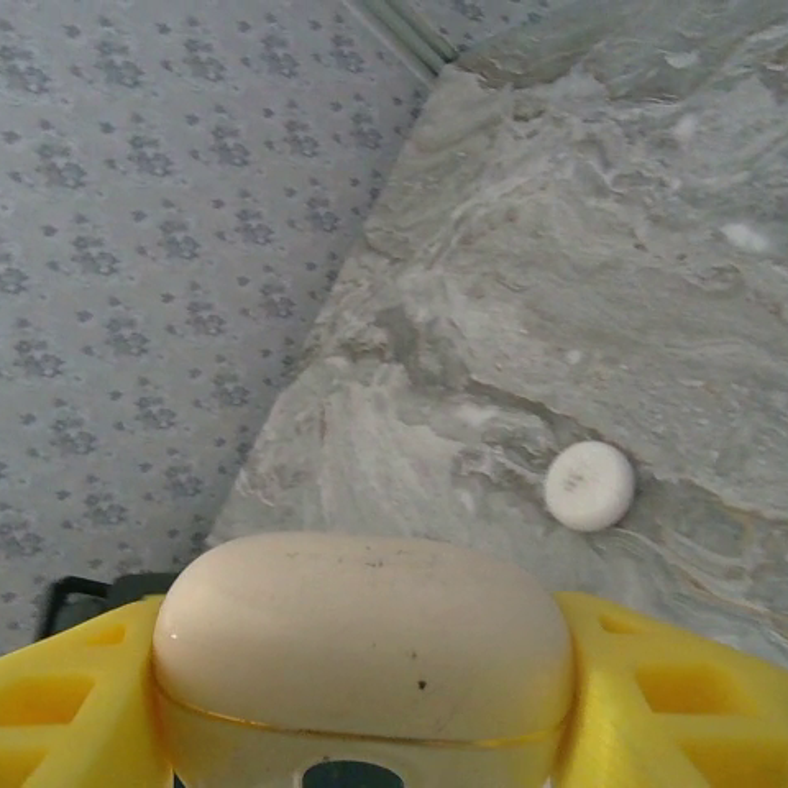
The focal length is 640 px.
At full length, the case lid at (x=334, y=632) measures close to 48 millimeters.
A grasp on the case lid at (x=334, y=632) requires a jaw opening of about 21 millimeters.
